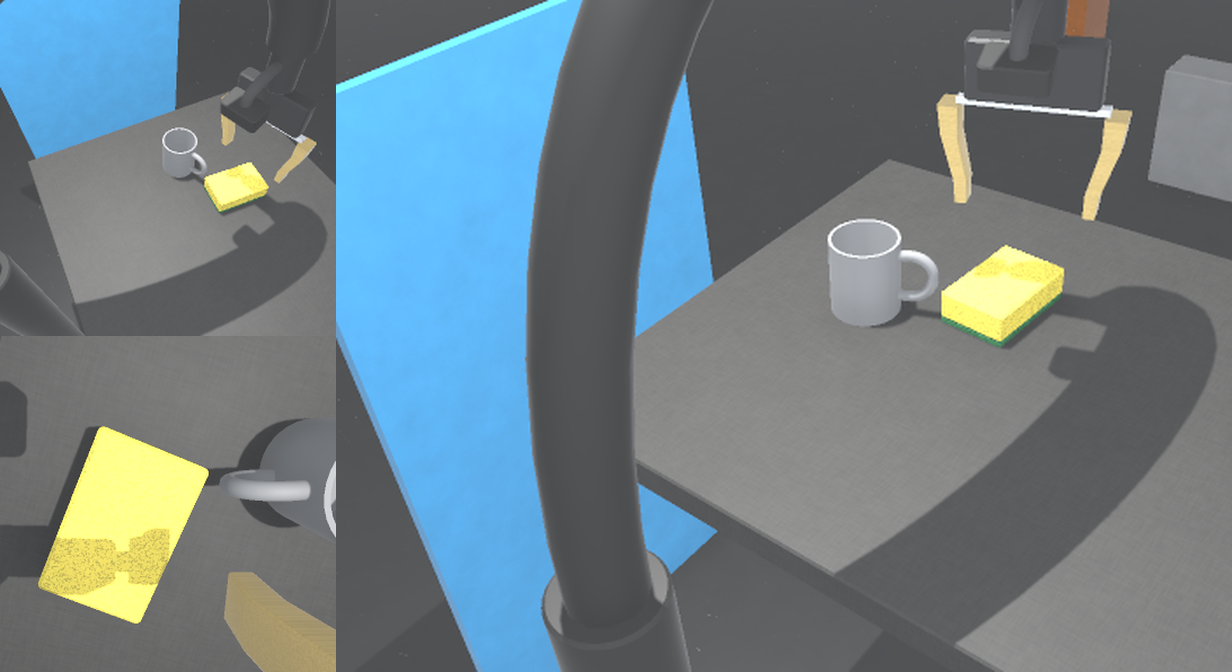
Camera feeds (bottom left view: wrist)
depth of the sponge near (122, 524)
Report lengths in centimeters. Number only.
22.2
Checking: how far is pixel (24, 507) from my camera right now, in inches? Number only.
9.6
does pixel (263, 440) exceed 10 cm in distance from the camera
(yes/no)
yes
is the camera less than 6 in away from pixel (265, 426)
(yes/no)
no
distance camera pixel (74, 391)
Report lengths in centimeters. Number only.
23.4
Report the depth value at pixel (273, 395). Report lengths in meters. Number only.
0.255
